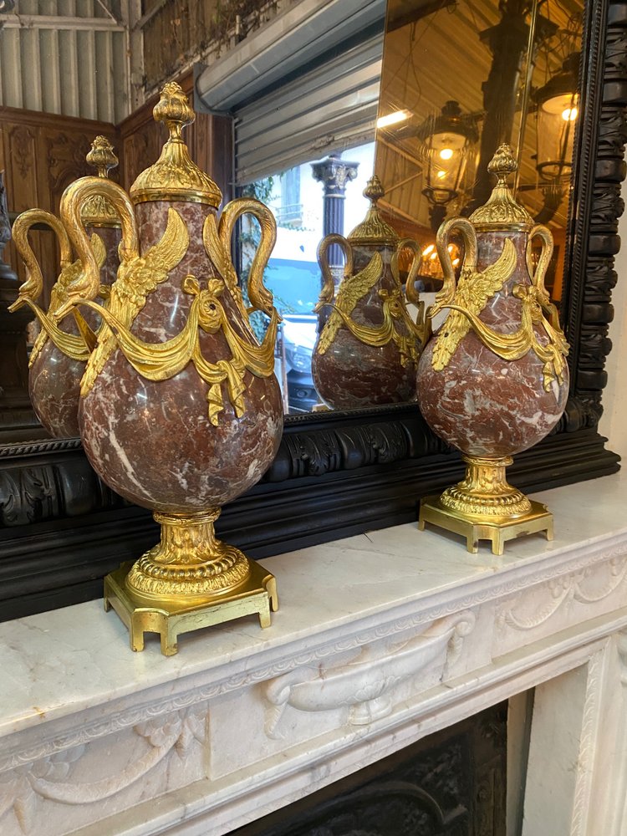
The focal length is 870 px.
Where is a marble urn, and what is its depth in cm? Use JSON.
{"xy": [178, 384], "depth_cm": 82.1}
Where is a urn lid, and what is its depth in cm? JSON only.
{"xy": [174, 160], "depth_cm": 84.3}
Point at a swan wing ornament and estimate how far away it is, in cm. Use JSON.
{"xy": [138, 289], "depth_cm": 83.7}
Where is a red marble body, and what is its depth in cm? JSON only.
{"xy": [175, 410], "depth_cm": 81.7}
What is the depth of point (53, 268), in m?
0.968
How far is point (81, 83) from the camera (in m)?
0.999
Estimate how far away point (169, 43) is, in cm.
106.0
